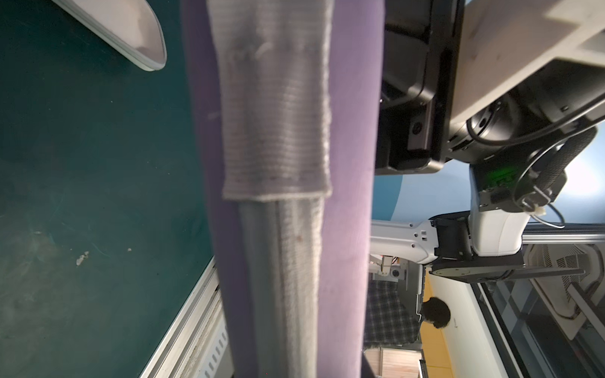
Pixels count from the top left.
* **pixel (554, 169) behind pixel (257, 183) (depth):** 13.9 centimetres
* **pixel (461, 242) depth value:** 42.9 centimetres
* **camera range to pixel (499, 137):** 18.1 centimetres
